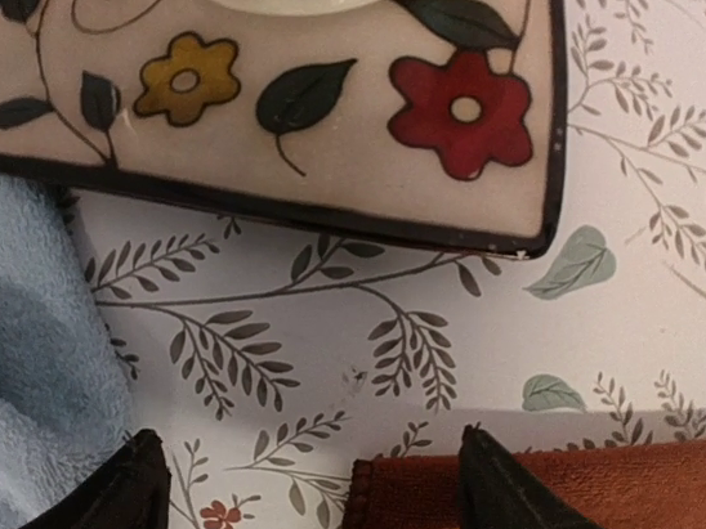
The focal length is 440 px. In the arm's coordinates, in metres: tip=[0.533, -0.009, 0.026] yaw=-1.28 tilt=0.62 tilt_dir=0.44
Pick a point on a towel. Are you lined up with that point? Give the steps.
Towel: at (394, 496)
Spot straight below the gripper: (321, 430)
Gap right in the image: about 0.020 m
Gap up in the image: about -0.014 m
Image right, in the arm's axes = (cos(yaw), sin(yaw)) = (cos(-1.28), sin(-1.28)) = (0.287, -0.958)
Image up, in the arm's axes = (-sin(yaw), cos(yaw)) = (0.958, 0.287)
Move = gap right * image right + gap up * image up = 0.020 * (0.287, -0.958) + (-0.014) * (0.958, 0.287) = (-0.008, -0.023) m
Goal = tip + move = (0.533, -0.009) + (-0.008, -0.023) = (0.525, -0.032) m
Distance to move = sqrt((-0.008)^2 + (-0.023)^2) = 0.024 m
Lined up (within 0.02 m)? 0.024 >= 0.02, so no
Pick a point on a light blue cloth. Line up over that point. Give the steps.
Light blue cloth: at (16, 394)
Spot straight below the gripper: (321, 430)
Gap right in the image: about -0.102 m
Gap up in the image: about 0.001 m
Image right, in the arm's axes = (cos(yaw), sin(yaw)) = (cos(-1.28), sin(-1.28)) = (0.287, -0.958)
Image up, in the arm's axes = (-sin(yaw), cos(yaw)) = (0.958, 0.287)
Move = gap right * image right + gap up * image up = -0.102 * (0.287, -0.958) + 0.001 * (0.958, 0.287) = (-0.028, 0.098) m
Goal = tip + move = (0.533, -0.009) + (-0.028, 0.098) = (0.505, 0.089) m
Distance to move = sqrt((-0.028)^2 + 0.098^2) = 0.102 m
Already lined up (within 0.02 m)? 0.102 >= 0.02, so no
